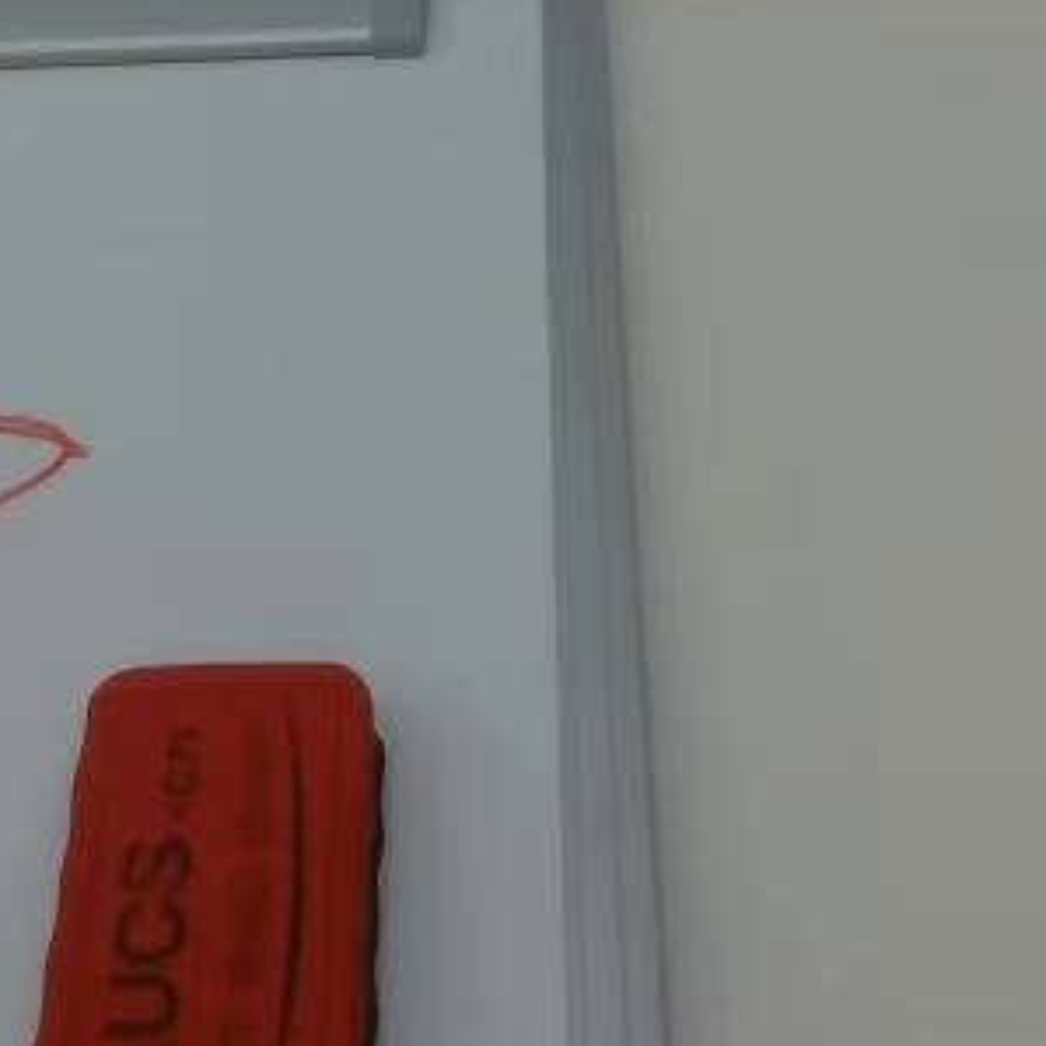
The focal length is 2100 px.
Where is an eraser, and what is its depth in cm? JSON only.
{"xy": [204, 904], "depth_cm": 38.1}
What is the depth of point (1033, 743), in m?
0.42
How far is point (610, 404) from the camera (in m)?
0.49
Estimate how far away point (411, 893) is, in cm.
40.4
